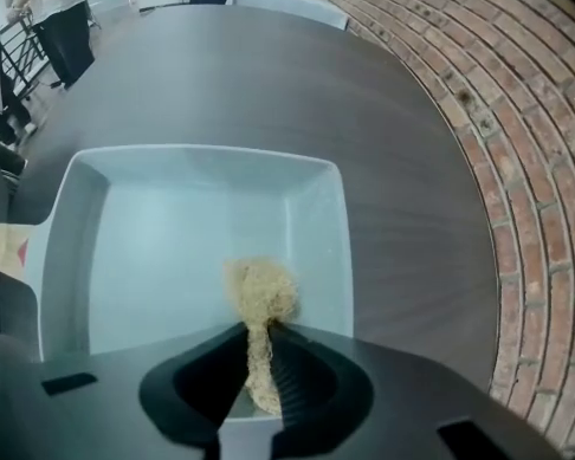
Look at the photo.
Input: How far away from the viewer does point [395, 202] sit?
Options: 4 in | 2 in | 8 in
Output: 8 in
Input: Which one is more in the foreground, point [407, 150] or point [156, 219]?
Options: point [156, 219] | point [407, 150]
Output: point [156, 219]
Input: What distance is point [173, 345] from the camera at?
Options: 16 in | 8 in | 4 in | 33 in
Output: 4 in
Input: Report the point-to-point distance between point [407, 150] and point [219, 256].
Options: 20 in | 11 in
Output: 11 in
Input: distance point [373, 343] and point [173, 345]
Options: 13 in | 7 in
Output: 7 in
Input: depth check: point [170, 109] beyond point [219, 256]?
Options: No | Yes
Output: Yes
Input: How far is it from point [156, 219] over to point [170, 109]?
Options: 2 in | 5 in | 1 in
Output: 5 in
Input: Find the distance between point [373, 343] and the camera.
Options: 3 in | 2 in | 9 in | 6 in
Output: 6 in
